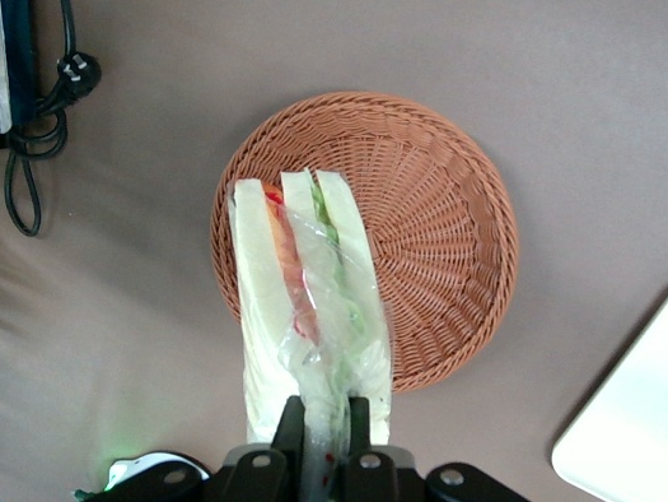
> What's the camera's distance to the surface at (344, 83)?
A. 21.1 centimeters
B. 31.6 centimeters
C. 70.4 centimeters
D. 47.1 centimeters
D
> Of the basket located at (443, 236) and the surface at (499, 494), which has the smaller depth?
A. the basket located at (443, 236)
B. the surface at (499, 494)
B
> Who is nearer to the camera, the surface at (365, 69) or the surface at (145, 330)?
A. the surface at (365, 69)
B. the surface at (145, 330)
A
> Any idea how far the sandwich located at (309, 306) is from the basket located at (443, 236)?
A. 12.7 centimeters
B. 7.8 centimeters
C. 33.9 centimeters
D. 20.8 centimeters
C
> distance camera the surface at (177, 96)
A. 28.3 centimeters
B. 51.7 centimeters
B
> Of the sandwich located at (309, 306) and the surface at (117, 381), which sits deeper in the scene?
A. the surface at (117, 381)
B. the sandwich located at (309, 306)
A
